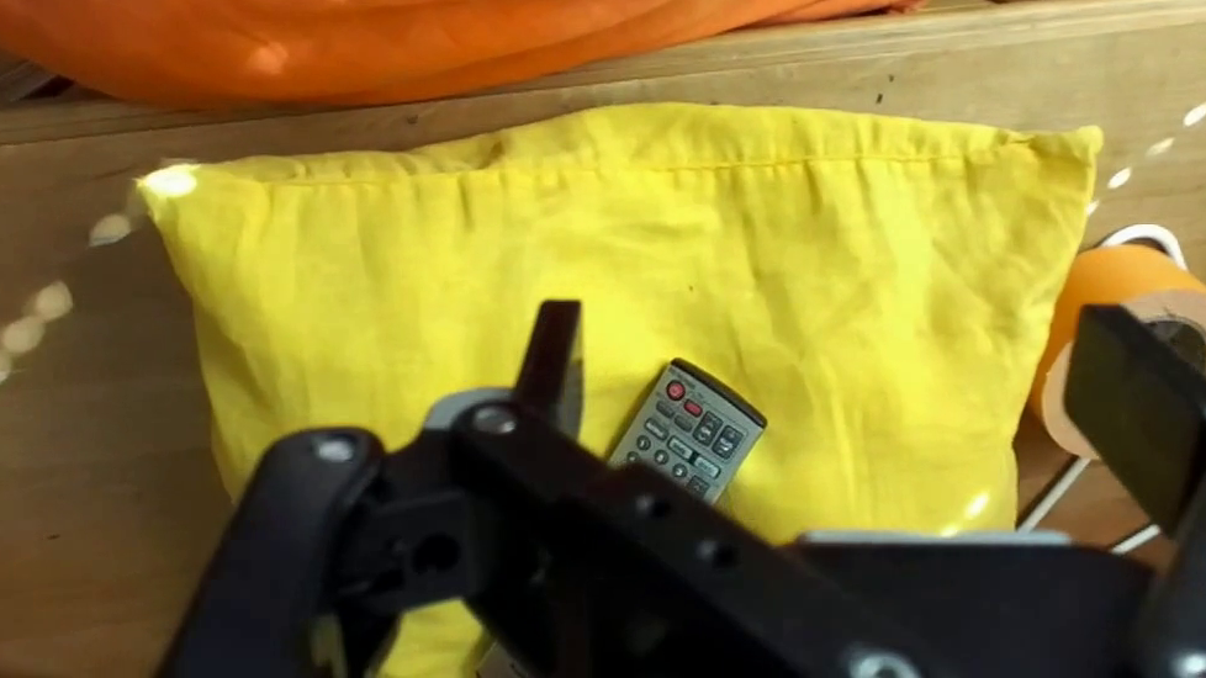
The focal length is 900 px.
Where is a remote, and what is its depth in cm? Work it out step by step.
Location: (687, 433)
Edge pixels: (640, 407), (736, 469)
Size in pixels = √((736 − 640)² + (469 − 407)²) = 114 px
Physical size ≈ 5.1 cm
Distance = focal length × physical size ÷ size in pixels = 900 × 5.1 ÷ 114 = 40.3 cm
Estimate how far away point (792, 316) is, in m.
0.433
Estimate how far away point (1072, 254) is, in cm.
45.1
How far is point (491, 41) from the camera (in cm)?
35.6
